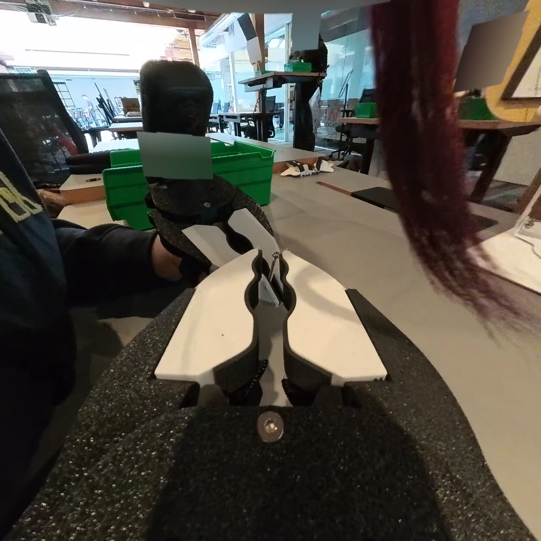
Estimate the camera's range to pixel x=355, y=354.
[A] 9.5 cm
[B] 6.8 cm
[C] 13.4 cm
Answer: B
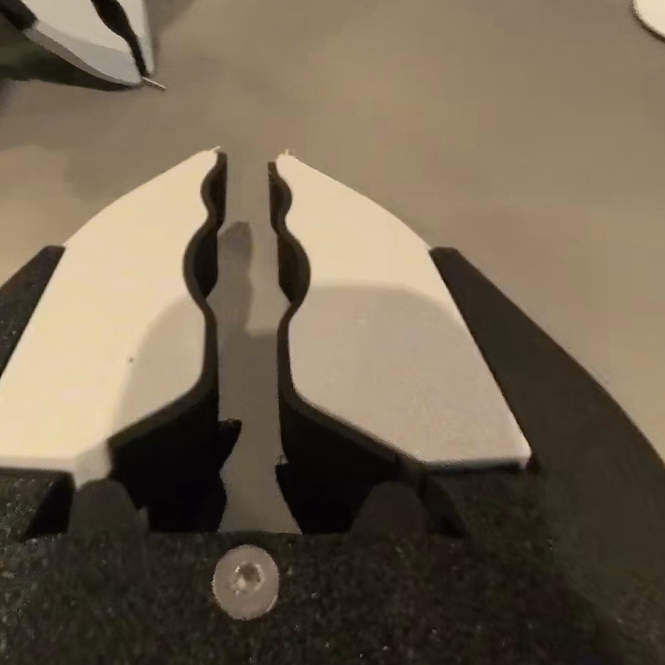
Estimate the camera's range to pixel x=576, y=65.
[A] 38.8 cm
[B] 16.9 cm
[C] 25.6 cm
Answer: C
